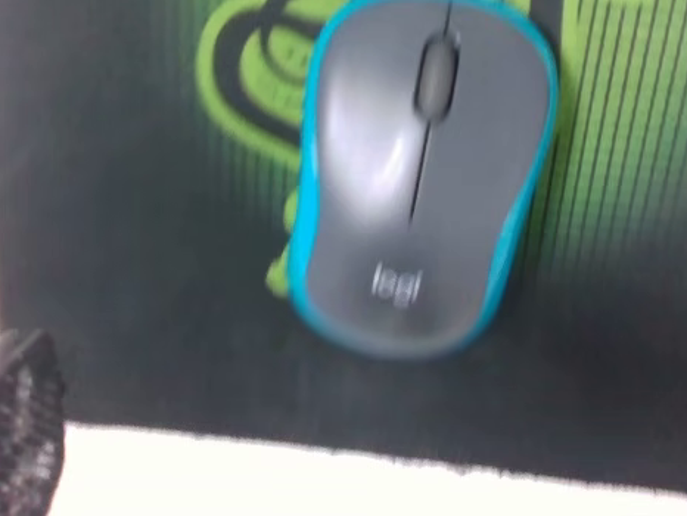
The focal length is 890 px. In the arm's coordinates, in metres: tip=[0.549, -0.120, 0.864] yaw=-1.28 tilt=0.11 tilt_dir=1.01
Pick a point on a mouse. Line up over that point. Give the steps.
Mouse: pixel (431, 102)
Spot straight below the gripper: (410, 192)
Error right in the picture ≈ 0.004 m
Error up in the picture ≈ 0.018 m
Picture right, in the arm's axes = (cos(yaw), sin(yaw)) = (cos(-1.28), sin(-1.28)) = (0.287, -0.958)
Picture up, in the arm's axes = (-sin(yaw), cos(yaw)) = (0.958, 0.287)
Move = error right * picture right + error up * picture up = 0.004 * (0.287, -0.958) + 0.018 * (0.958, 0.287) = (0.018, 0.001) m
Target = tip + move = (0.549, -0.120) + (0.018, 0.001) = (0.567, -0.119) m
Length of the move = sqrt(0.018^2 + 0.001^2) = 0.018 m
Lined up before moving (within 0.02 m)? 0.018 < 0.02, so yes
